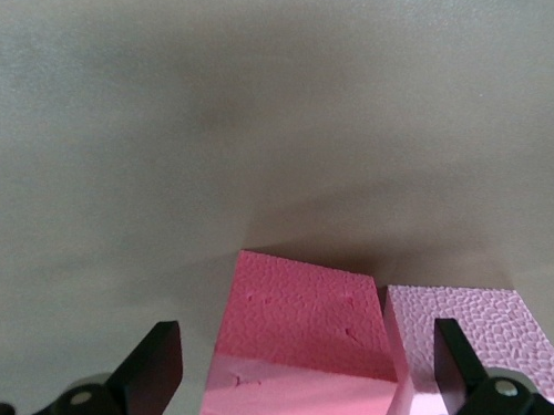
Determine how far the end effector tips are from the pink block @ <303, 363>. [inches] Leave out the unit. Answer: 1.2
